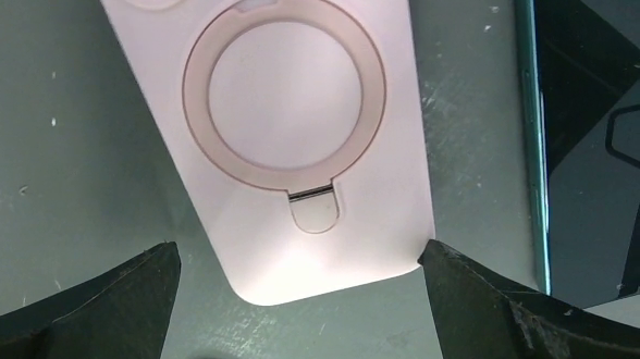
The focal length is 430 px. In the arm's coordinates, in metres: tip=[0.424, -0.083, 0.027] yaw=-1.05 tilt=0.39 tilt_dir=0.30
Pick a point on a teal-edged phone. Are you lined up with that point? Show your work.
Teal-edged phone: at (532, 84)
Spot straight below the gripper: (300, 253)
Error right in the image ~ 0.070 m
Error up in the image ~ 0.057 m
Image right, in the arm's axes = (cos(yaw), sin(yaw)) = (cos(-1.05), sin(-1.05)) = (0.498, -0.867)
Image up, in the arm's axes = (-sin(yaw), cos(yaw)) = (0.867, 0.498)
Move = error right * image right + error up * image up = 0.070 * (0.498, -0.867) + 0.057 * (0.867, 0.498) = (0.084, -0.032) m
Goal = tip + move = (0.424, -0.083) + (0.084, -0.032) = (0.508, -0.115) m
Length of the move = sqrt(0.084**2 + (-0.032)**2) = 0.090 m
Lined up (within 0.02 m)? 0.090 >= 0.02, so no
